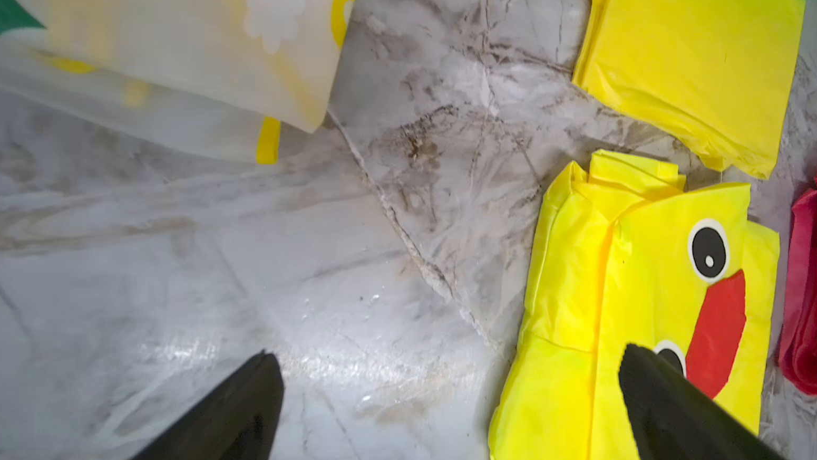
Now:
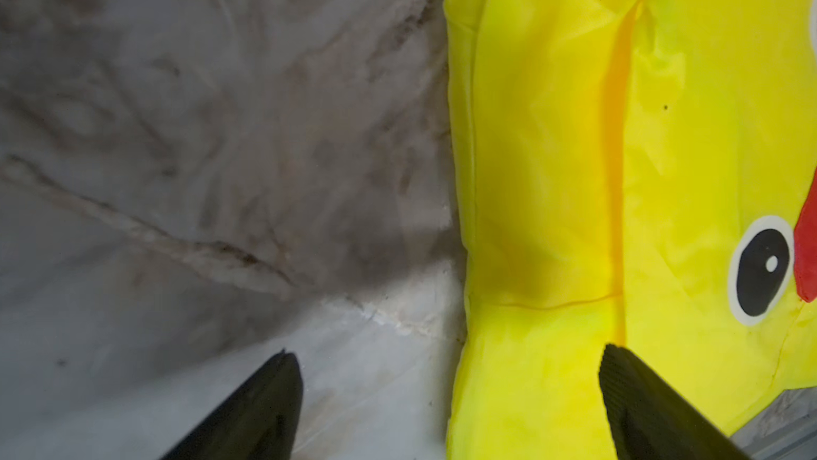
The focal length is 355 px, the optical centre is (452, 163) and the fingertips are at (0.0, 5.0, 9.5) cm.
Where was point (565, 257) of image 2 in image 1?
[574, 321]
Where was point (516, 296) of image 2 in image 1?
[547, 334]
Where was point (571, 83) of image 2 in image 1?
[589, 240]
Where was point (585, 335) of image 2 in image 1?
[575, 370]
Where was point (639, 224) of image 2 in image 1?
[607, 314]
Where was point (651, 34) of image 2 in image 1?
[620, 231]
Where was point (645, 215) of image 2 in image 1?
[611, 310]
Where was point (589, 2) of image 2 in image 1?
[599, 214]
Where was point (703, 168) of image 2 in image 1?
[636, 296]
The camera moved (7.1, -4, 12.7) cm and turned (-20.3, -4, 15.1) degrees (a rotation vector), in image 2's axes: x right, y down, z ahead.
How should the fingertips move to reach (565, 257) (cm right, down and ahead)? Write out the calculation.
Same point in image 1: (574, 321)
Lens distortion: small, but non-square pixels can throw off triangulation
Depth ≈ 10.0 cm
Right of the camera = (x − centre x) × depth ÷ focal length = (565 − 452) × 10.0 ÷ 355 = 3.2 cm
Down from the camera = (y − centre y) × depth ÷ focal length = (257 − 163) × 10.0 ÷ 355 = 2.6 cm
Offset = (right, down, depth) − fingertips = (3.2, 2.6, 10.0) − (0.0, 5.0, 9.5) = (3.2, -2.4, 0.5) cm
Would closing now pinch that exact spot? no
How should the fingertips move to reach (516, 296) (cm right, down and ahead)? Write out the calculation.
Same point in image 1: (547, 334)
Lens distortion: small, but non-square pixels can throw off triangulation
Depth ≈ 10.5 cm
Right of the camera ≈ 1.9 cm
Down from the camera ≈ 3.7 cm
Offset = (right, down, depth) − fingertips = (1.9, 3.7, 10.5) − (0.0, 5.0, 9.5) = (1.9, -1.3, 1.0) cm
Would closing now pinch that exact spot? maybe
